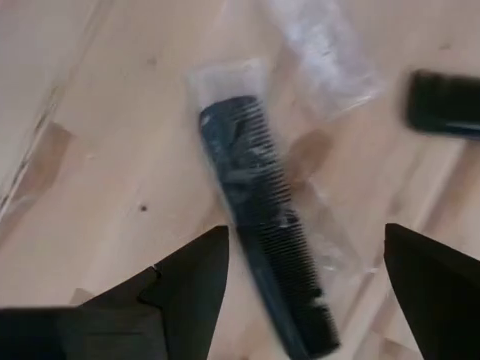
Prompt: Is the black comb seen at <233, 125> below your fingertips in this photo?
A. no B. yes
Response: A.

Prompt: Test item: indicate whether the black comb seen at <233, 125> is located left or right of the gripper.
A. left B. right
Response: A.

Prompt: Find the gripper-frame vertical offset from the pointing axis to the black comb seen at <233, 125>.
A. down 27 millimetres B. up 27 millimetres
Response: B.

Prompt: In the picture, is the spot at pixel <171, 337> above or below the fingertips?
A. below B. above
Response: A.

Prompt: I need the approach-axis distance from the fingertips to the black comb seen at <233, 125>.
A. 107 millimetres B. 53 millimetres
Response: B.

